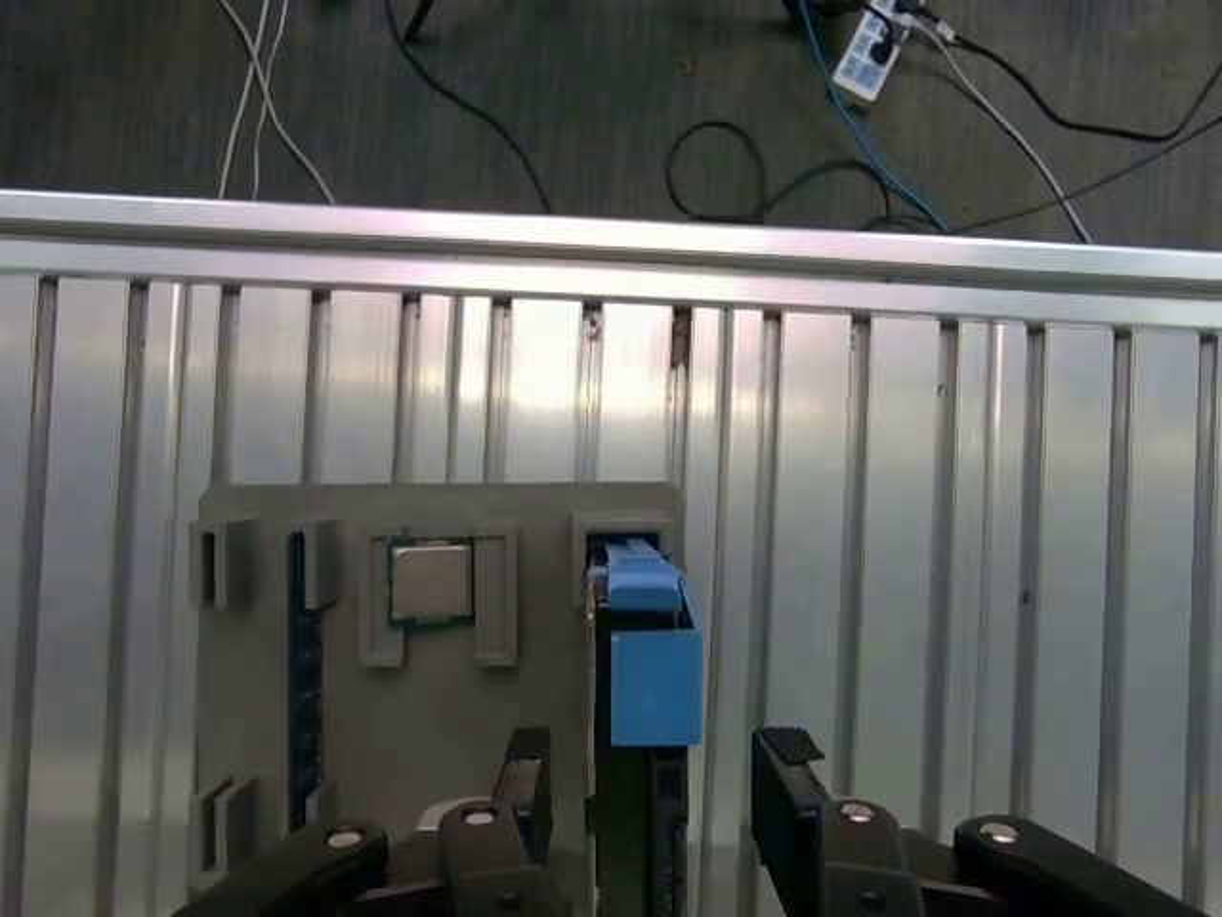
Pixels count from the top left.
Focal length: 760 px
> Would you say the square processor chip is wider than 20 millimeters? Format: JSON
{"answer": true}
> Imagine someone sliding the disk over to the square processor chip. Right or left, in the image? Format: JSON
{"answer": "left"}
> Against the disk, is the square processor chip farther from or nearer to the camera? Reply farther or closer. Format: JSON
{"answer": "farther"}
